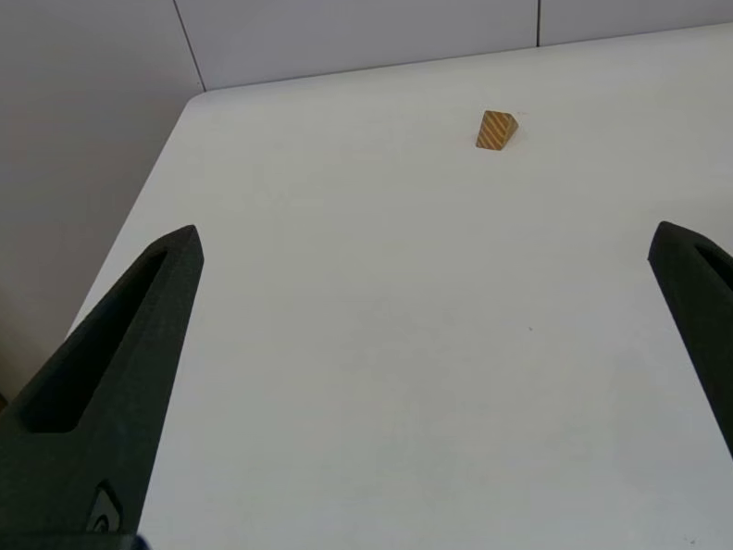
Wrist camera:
camera to the point at (x=43, y=225) distance pls
(1) 885 millimetres (2) 218 millimetres (3) 108 millimetres (4) 439 millimetres
Answer: (1) 885 millimetres
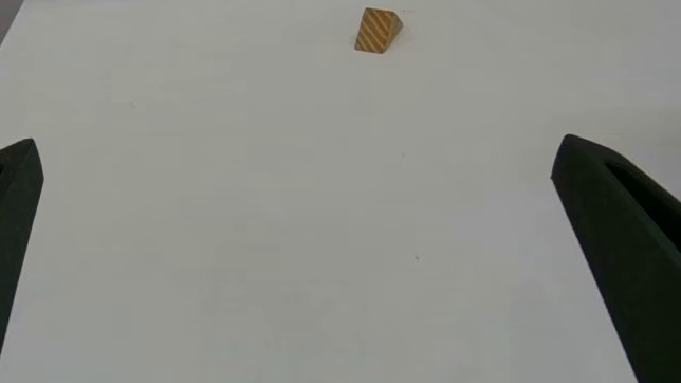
camera to the point at (x=504, y=23) distance pls
(1) 570 millimetres (2) 386 millimetres
Answer: (1) 570 millimetres
